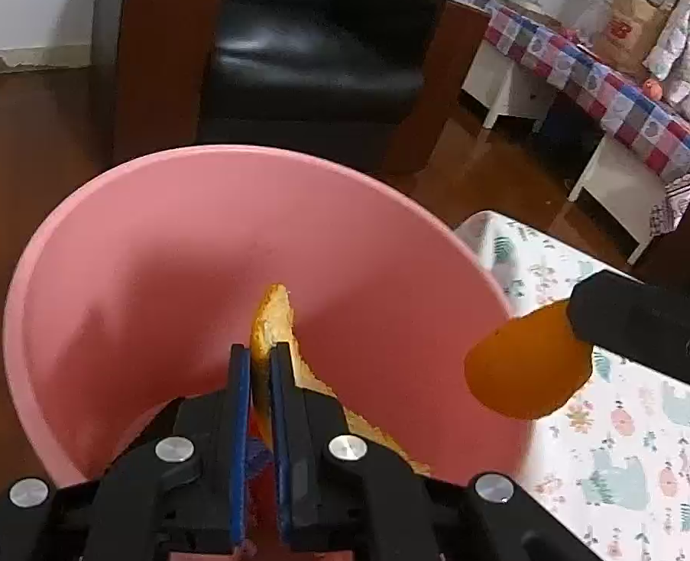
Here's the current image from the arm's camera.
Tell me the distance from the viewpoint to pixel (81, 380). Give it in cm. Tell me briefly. The depth is 20 cm.
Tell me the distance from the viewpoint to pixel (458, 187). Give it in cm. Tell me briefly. The depth is 148 cm.
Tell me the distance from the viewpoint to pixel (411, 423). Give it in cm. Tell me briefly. The depth is 27 cm.
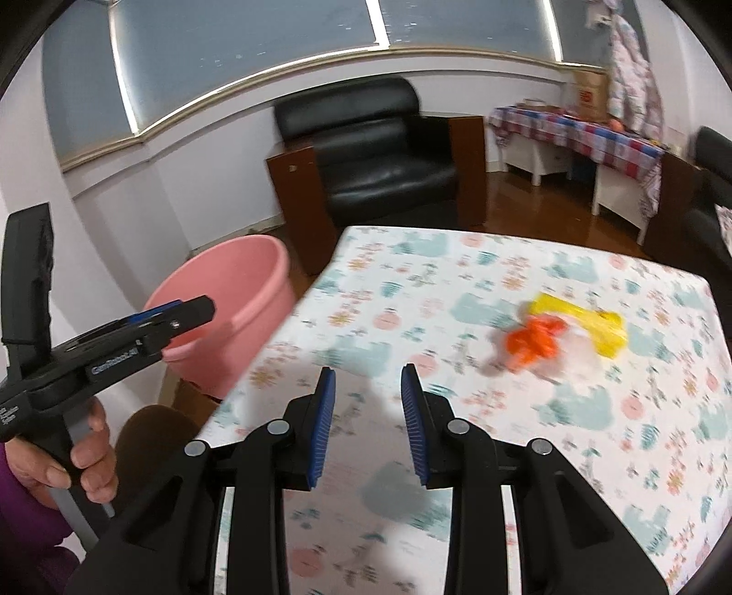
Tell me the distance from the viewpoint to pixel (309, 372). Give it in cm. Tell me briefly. The depth is 23 cm.
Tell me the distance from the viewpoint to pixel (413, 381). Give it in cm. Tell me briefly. The depth is 11 cm.
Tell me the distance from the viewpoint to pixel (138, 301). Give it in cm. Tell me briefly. The depth is 103 cm.
